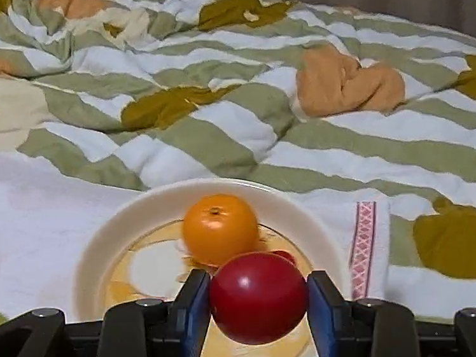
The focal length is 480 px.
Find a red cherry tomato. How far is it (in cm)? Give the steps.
Pixel: (257, 293)
Edges: (251, 253), (266, 343)
Size in pixels = sqrt((266 - 251)^2 + (343 - 253)^2) = 91 px
Actual size ≈ 2.7 cm
Depth = focal length * actual size / size in pixels = 480 * 2.7 / 91 = 14.2 cm
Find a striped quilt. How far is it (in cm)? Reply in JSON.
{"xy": [176, 77], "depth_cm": 95.3}
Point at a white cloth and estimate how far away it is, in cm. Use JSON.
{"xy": [27, 221], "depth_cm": 40.7}
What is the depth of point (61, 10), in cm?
111.6
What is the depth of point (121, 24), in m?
1.123
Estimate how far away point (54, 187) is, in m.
0.453
